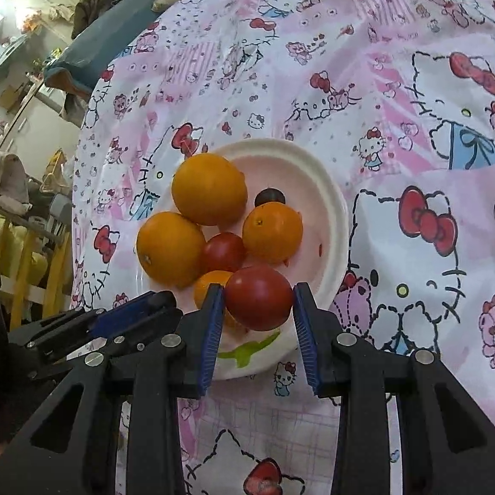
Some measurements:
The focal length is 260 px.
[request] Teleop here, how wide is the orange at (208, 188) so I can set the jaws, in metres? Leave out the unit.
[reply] 0.062
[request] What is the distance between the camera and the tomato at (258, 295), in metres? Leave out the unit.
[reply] 0.112
